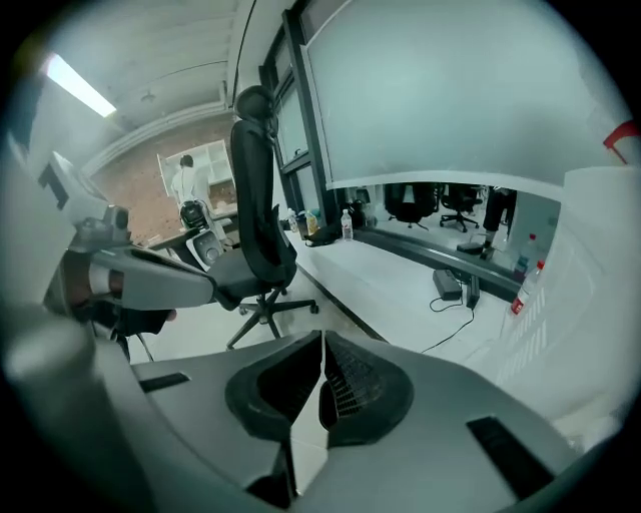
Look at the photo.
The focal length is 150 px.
<question>Estimate the distance between the camera and the spot at pixel (408, 148). (Unit: inches)</question>
<answer>roughly 22.0 inches</answer>
<question>If I'm looking through this camera, how far away is the spot at pixel (412, 155) in inches?</question>
<answer>roughly 22.1 inches</answer>
<question>Quick sanity check: the spot at pixel (298, 139) more than 23 inches out from the camera? Reply YES or NO.</question>
<answer>YES</answer>
<question>Of the spot at pixel (306, 315) and the spot at pixel (296, 287), is the latter farther from the camera? Reply YES or NO.</question>
<answer>YES</answer>
<question>Camera-to-spot at pixel (188, 322) range in inches?</question>
<answer>roughly 44.3 inches</answer>
<question>How far into the scene is the spot at pixel (387, 213), counting from the camera in inches?</question>
<answer>roughly 38.4 inches</answer>
